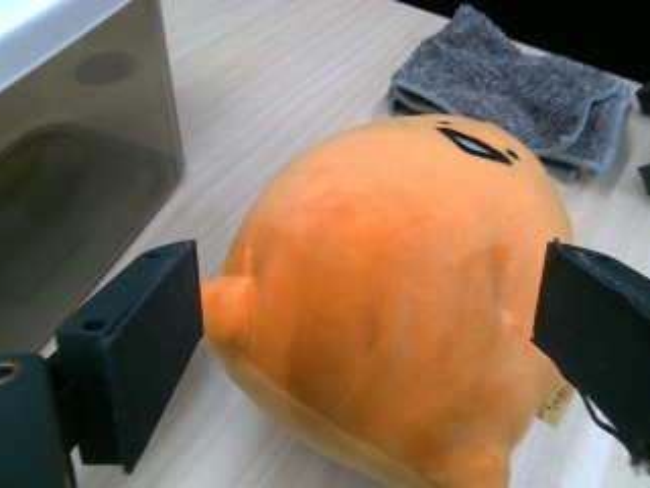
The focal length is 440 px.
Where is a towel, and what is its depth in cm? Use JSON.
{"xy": [521, 90], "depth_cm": 31.5}
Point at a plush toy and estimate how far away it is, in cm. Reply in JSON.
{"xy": [388, 295], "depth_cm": 11.9}
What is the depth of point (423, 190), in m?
0.13
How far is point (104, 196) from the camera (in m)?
0.21
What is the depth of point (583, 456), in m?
0.19
